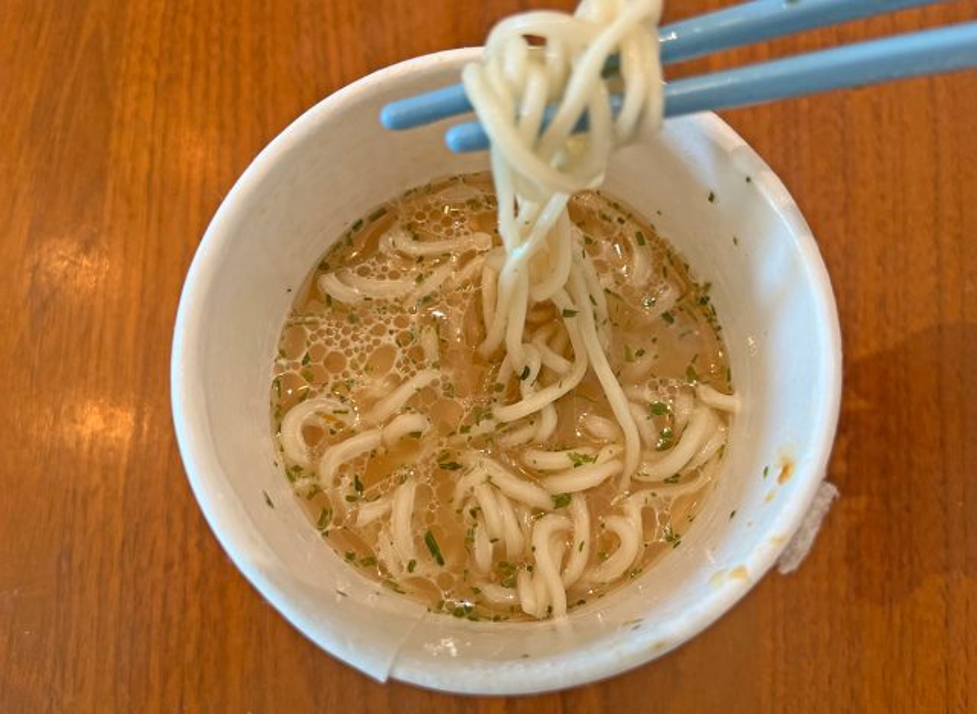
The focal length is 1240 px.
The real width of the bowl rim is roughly 0.131 m.
